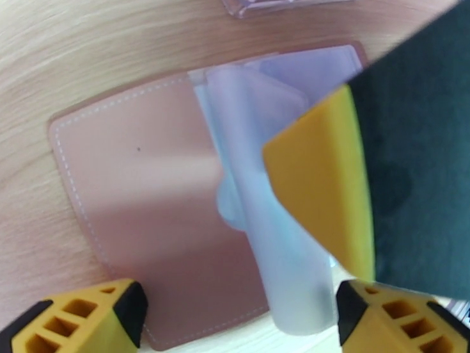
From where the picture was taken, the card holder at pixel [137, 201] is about 10 centimetres away.
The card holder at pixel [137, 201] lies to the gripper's left.
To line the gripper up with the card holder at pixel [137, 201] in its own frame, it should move 4 centimetres to the left and 3 centimetres up.
